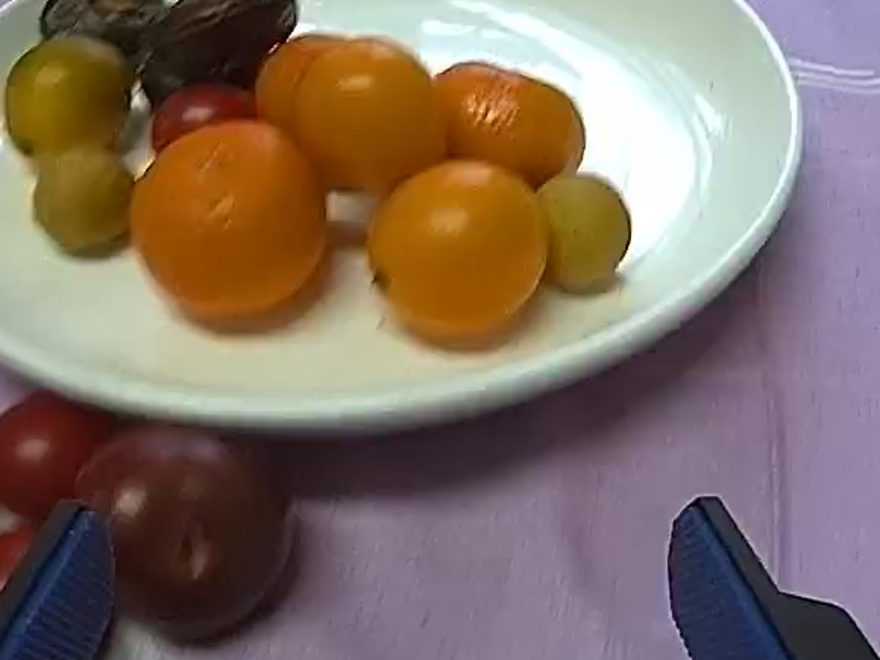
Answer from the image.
**Question:** If the robot picked up the white oval plate near [678, 75], which horizontal direction would it need to carry it to reach the orange fruit near [232, 205]? Answer in JSON.
**Answer:** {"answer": "left"}

**Question:** Estimate the width of the orange fruit near [232, 205]: is it below 7.1 cm? Answer in JSON.
**Answer:** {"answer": true}

**Question:** Looking at the picture, is the white oval plate near [678, 75] down or up from the orange fruit near [232, 205]? Just say which. Answer in JSON.
**Answer:** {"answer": "up"}

**Question:** Measured against the orange tomato near [367, 123], does the white oval plate near [678, 75] sit left or right in the frame? Answer in JSON.
**Answer:** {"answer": "right"}

